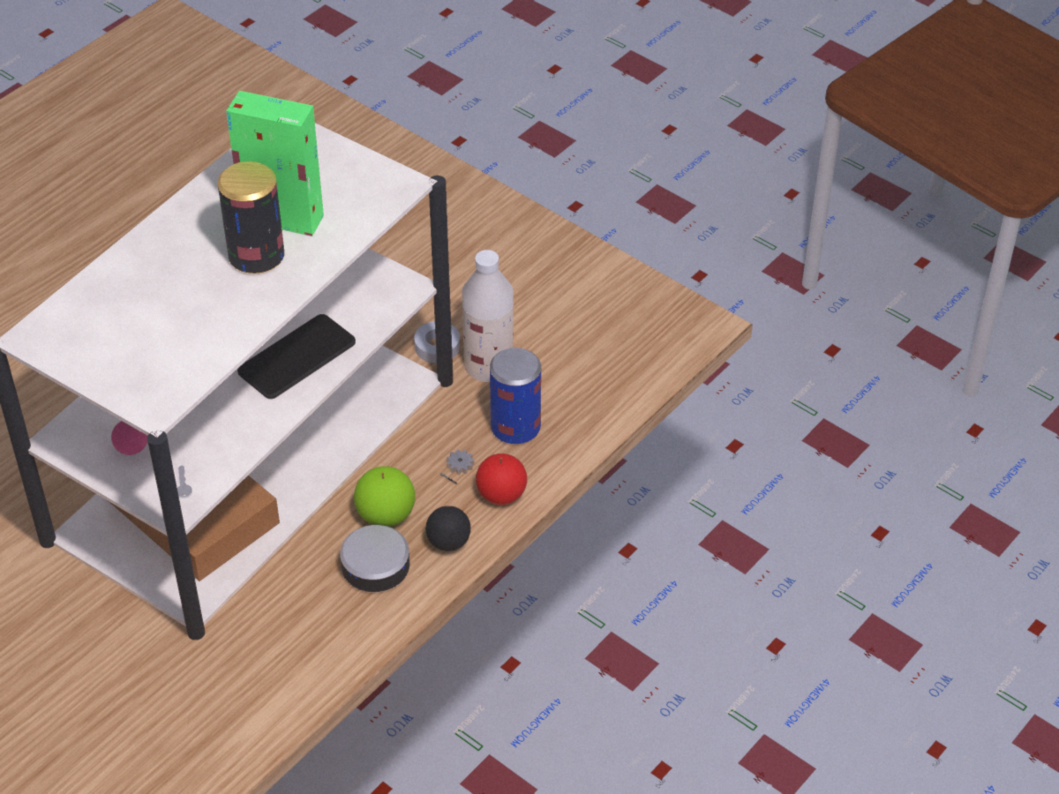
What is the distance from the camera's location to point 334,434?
104.83 inches

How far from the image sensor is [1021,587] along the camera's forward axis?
3.344m

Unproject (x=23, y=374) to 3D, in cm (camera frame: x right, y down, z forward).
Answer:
(-68.4, -3.0, 274.3)

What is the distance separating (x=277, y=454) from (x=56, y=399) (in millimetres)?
321

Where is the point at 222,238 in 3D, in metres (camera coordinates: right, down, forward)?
(-0.363, -0.187, 2.402)

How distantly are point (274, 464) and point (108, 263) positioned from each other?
0.388 metres

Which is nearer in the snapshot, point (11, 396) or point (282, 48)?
point (11, 396)

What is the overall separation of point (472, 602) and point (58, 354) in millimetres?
1196

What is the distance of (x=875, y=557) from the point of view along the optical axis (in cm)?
338.5

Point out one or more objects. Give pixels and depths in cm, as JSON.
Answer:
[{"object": "key", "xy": [184, 486], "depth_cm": 236.9}, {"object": "gear", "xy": [460, 461], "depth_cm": 262.8}]

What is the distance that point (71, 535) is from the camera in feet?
8.357

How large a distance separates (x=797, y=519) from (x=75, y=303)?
1512 mm

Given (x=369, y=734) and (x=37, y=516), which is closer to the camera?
(x=37, y=516)

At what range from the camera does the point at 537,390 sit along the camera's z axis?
2.600m

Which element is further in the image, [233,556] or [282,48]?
[282,48]

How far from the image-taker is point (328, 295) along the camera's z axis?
101.85 inches

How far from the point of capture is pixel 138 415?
2211mm

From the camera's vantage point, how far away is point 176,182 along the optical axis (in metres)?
3.007
